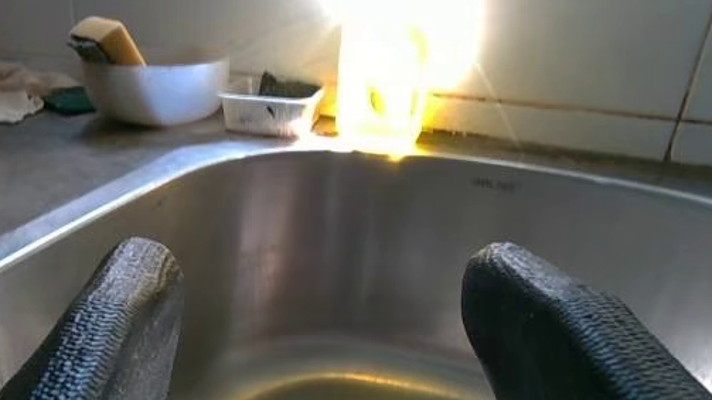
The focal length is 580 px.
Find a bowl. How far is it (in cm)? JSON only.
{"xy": [171, 91], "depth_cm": 47.6}
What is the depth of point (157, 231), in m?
0.377
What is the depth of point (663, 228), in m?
0.390
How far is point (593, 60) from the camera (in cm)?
43.6
